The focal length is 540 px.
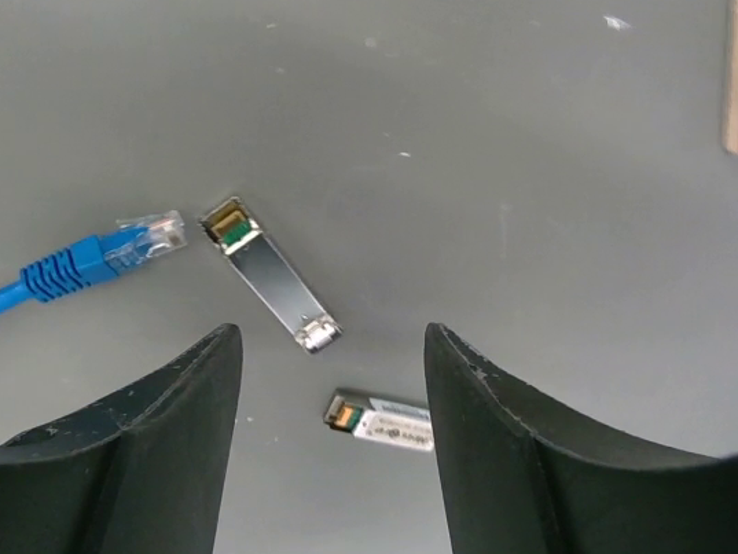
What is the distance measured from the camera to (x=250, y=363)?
0.182 meters

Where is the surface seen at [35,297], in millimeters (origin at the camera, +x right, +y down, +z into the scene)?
(-90, 6, 140)

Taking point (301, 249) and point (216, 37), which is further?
point (301, 249)

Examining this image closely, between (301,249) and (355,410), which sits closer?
(301,249)

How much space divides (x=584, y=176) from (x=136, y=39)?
146mm

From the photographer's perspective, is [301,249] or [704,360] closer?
[301,249]

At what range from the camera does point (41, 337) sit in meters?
0.157

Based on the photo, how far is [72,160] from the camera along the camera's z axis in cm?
13.8

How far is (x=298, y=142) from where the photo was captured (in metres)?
0.154

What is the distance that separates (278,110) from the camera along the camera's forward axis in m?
0.148

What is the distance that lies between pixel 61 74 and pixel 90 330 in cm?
7.4

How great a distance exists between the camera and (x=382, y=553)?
0.247 m

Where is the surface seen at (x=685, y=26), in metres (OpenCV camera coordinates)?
(0.100, -0.079, 0.172)

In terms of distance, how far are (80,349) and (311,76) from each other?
0.108 m

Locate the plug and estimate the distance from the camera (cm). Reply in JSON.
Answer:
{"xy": [150, 238], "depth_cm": 14.7}

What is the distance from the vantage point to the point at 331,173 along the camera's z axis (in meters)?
0.161

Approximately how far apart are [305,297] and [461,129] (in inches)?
2.85

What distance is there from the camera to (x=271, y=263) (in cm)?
16.8
